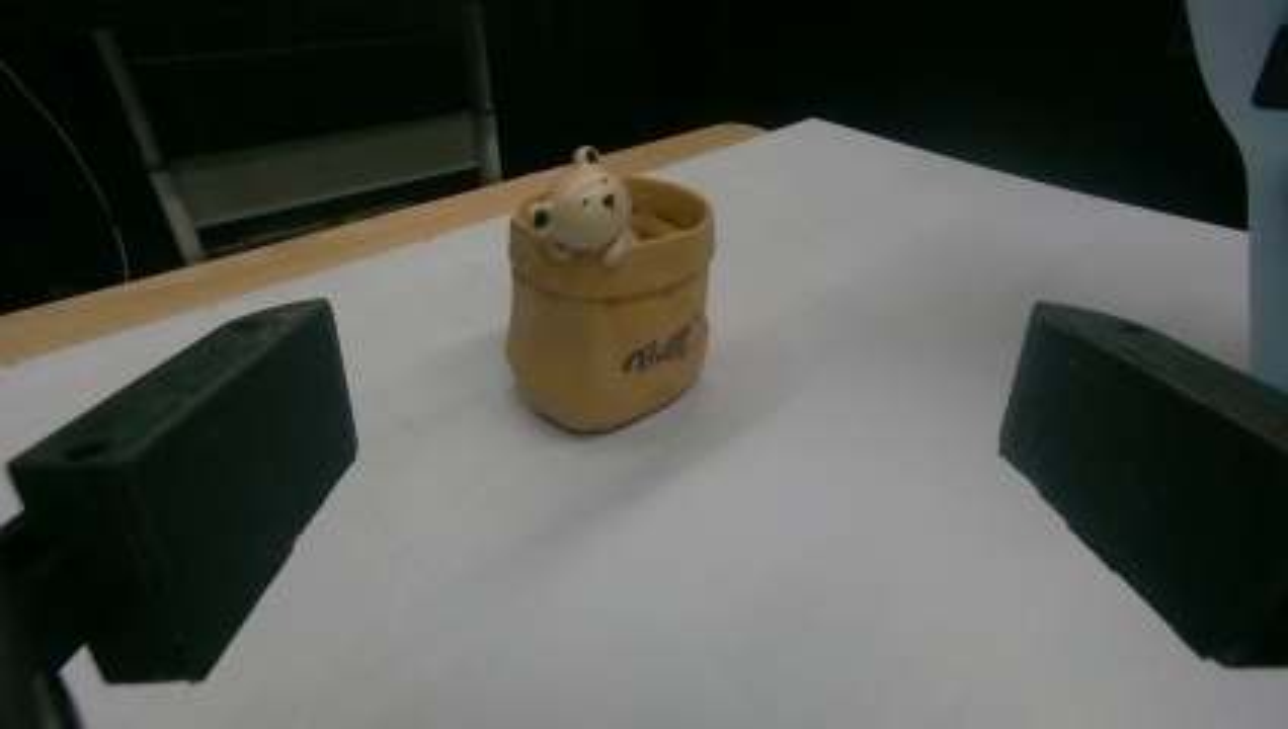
how wide the pot is?
Approx. 2.9 inches
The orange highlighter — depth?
I can't tell, because I don't see any orange highlighter.
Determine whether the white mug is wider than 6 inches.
I don't see a white mug.
